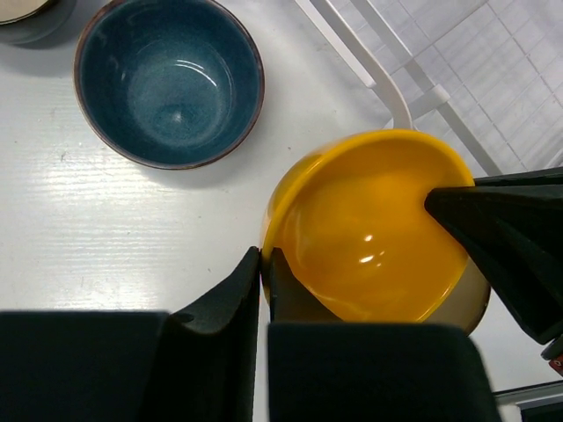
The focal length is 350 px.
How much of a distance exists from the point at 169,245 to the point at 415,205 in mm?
222

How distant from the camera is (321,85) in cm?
35.6

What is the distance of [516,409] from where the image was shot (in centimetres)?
39.7

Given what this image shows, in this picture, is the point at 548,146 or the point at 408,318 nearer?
the point at 408,318

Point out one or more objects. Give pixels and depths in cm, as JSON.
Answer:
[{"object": "blue bowl", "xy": [167, 83], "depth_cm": 31.3}]

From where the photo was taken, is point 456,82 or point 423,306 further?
point 456,82

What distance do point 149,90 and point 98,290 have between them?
0.608 ft

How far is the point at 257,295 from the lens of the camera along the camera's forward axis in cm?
9.5

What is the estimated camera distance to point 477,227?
15.7 cm

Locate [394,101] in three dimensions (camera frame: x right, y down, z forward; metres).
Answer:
(0.071, -0.069, 0.213)

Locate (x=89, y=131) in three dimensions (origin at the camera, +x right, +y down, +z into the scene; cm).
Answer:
(-17.1, -7.3, 30.5)

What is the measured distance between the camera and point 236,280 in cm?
10.4

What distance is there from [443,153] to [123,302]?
0.285 m

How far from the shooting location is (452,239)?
180 millimetres

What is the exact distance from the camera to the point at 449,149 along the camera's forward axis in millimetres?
150

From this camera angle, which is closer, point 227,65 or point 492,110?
point 227,65

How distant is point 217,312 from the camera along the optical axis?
0.079 m

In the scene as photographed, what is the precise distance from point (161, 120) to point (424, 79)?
22.7 cm
